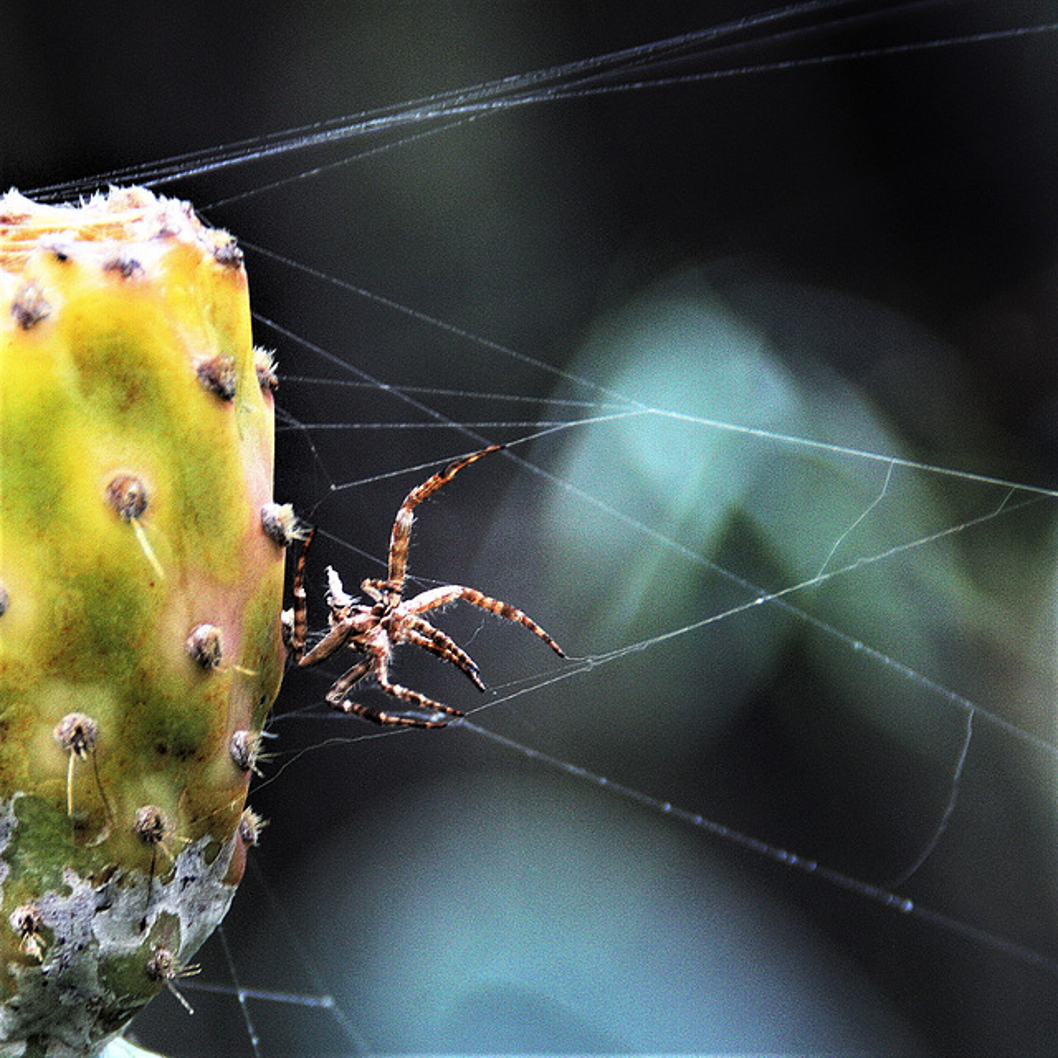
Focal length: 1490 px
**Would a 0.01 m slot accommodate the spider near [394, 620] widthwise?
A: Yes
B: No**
B

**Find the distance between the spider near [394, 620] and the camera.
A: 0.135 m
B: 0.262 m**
A

